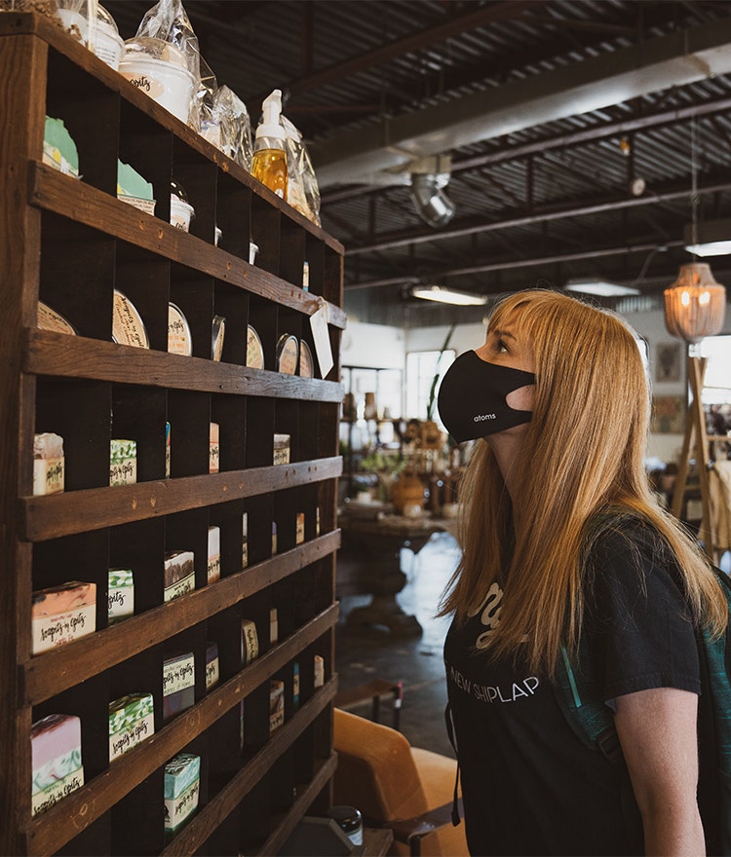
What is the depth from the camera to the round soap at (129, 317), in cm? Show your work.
Opposite edges: (119, 291), (119, 344)
Physical size parallel to the image plane ≈ 7.3 cm
Apparent size = 344 - 291 = 53 px
Focal length ≈ 820 px
Distance = focal length * physical size / apparent size = 820 * 7.3 / 53 = 112.9 cm
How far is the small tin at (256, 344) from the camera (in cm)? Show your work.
Opposite edges: (252, 326), (252, 368)
Physical size parallel to the image plane ≈ 8.0 cm
Apparent size = 368 - 326 = 42 px
Distance = focal length * physical size / apparent size = 820 * 8.0 / 42 = 156.2 cm
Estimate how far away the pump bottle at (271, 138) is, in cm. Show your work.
Opposite edges: (278, 90), (278, 196)
Physical size parallel to the image plane ≈ 21.9 cm
Apparent size = 196 - 90 = 106 px
Distance = focal length * physical size / apparent size = 820 * 21.9 / 106 = 169.4 cm
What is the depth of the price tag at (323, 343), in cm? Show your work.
Opposite edges: (318, 298), (325, 378)
Physical size parallel to the image plane ≈ 18.2 cm
Apparent size = sqrt((325 - 318)^2 + (378 - 298)^2) = 80 px
Distance = focal length * physical size / apparent size = 820 * 18.2 / 80 = 186.6 cm
